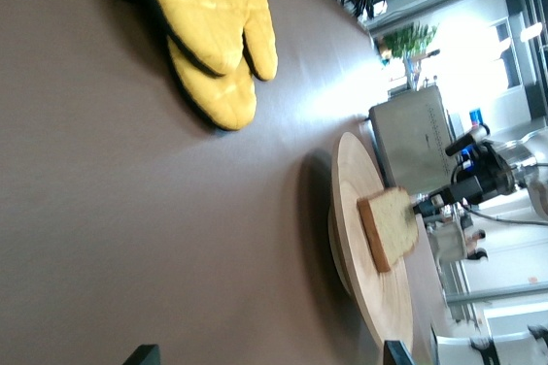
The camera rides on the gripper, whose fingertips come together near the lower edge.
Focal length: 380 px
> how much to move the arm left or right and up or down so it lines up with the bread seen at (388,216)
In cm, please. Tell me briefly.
14.4cm right and 1.3cm up, roughly.
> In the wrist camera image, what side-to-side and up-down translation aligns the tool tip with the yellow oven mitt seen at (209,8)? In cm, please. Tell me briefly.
It needs 4.8cm left and 18.7cm up.
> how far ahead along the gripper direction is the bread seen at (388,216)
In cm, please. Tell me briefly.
Around 39.8cm to go.
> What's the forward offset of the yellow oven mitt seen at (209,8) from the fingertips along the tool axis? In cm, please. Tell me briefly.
Something like 10.1cm.
